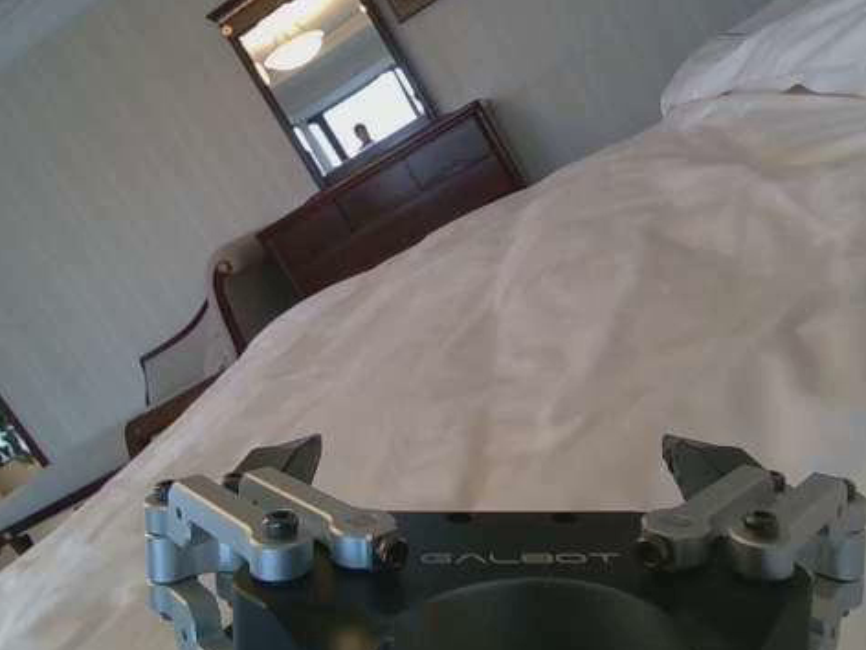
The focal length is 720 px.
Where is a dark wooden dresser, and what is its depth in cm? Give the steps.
Pixel: (454, 168)
Opposite edges: (277, 260), (501, 141)
Size in the image = sqrt((501 - 277)^2 + (260 - 141)^2) = 254 px
Actual size: about 113.7 cm
Distance from the camera = focal length * actual size / size in the image = 720 * 113.7 / 254 = 322.3 cm
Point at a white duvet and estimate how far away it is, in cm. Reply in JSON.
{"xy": [808, 280], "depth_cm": 40.1}
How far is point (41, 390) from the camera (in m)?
4.112
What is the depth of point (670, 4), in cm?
325.2
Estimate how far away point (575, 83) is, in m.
3.384
